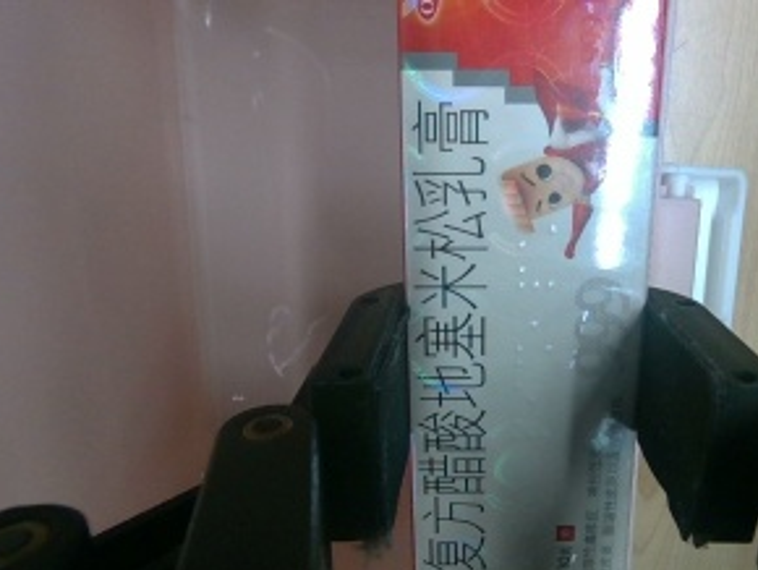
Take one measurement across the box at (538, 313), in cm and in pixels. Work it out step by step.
True span ≈ 3.7 cm
Endpoints: (414, 313), (636, 313)
Span in the image = 636 − 414 = 222 px
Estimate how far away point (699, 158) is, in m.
0.229
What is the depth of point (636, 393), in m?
0.095
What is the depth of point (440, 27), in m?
0.084
